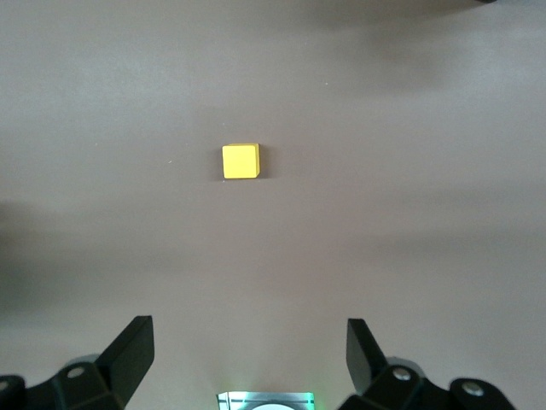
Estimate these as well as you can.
### Locate the block and estimate the distance from the camera (millimetres). If something is missing from the image, reply null.
x=240, y=161, 498 mm

### Distance from point x=87, y=70 to point x=156, y=288 (millimetres)? Digits only.
391

### Estimate how far from the lens point x=267, y=371 is. Measure in millimetres. Digits only.
649

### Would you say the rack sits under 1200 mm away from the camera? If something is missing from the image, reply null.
null

